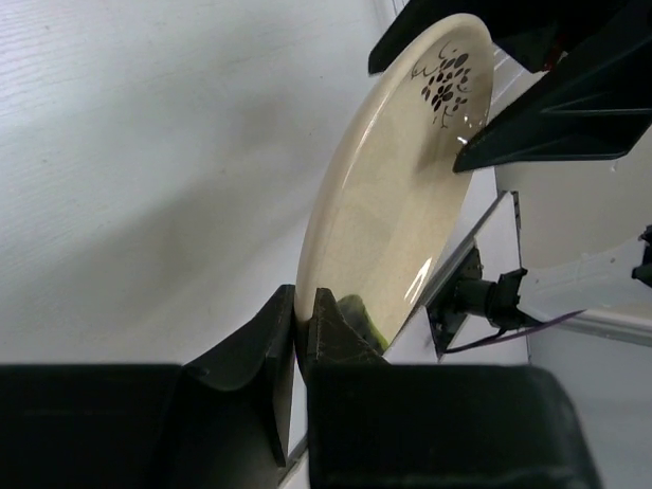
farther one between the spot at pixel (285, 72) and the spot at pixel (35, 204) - the spot at pixel (285, 72)
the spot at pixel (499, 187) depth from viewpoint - 90.2 cm
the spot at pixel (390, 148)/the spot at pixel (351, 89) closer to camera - the spot at pixel (390, 148)
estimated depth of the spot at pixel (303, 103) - 41.9 cm
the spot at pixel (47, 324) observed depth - 26.6 cm
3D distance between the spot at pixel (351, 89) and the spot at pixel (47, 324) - 37.5 cm
